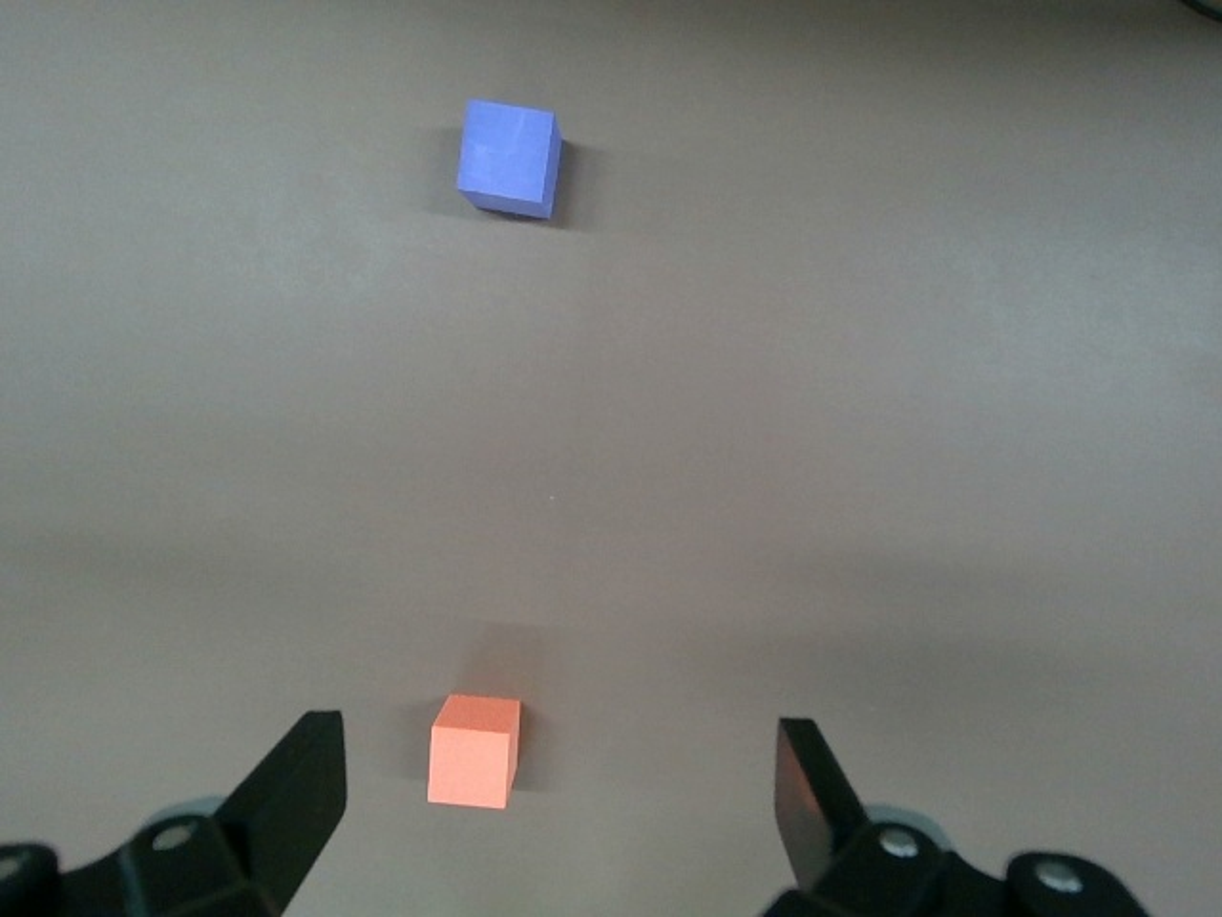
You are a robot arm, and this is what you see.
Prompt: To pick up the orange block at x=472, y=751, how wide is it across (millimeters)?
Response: I'd say 68 mm.

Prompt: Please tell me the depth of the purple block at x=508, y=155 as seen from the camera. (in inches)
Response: I'd estimate 19.9 in.

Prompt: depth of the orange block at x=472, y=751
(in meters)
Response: Estimated at 0.567 m.

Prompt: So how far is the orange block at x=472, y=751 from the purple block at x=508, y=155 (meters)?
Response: I'd say 0.439 m.

